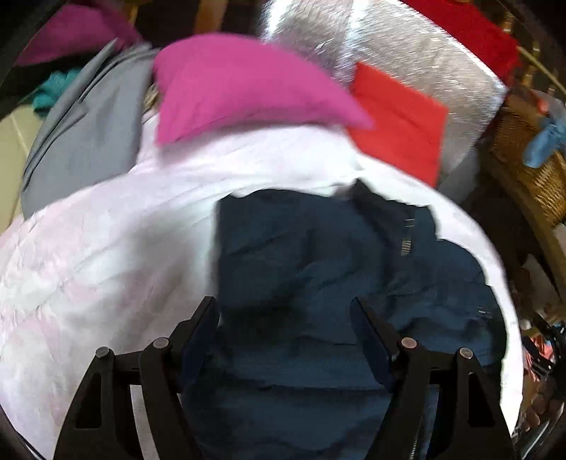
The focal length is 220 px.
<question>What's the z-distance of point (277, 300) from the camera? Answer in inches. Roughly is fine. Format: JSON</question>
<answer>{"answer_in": 7}</answer>
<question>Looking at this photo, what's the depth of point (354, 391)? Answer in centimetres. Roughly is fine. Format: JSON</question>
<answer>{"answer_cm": 16}</answer>
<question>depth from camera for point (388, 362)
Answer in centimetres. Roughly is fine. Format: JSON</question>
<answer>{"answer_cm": 6}</answer>
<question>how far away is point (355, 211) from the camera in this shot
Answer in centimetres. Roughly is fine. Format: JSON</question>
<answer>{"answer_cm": 32}</answer>
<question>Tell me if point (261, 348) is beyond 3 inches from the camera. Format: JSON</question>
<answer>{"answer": true}</answer>
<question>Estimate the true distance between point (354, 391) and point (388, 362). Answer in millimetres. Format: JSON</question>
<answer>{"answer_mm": 141}</answer>
